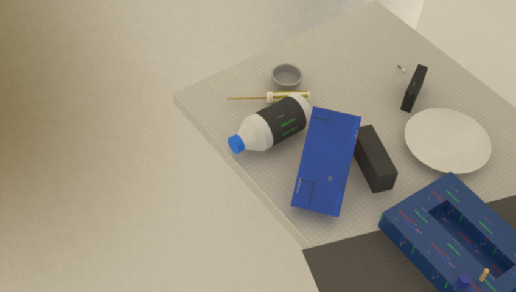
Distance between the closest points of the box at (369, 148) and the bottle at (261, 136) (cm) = 6.8
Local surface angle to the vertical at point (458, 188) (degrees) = 90
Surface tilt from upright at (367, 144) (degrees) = 90
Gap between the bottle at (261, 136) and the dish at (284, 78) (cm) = 4.3
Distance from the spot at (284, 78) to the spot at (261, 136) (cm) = 19.4
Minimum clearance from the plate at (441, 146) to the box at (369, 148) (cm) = 5.6
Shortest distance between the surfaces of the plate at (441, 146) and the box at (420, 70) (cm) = 1.5
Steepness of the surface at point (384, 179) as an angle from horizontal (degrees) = 90
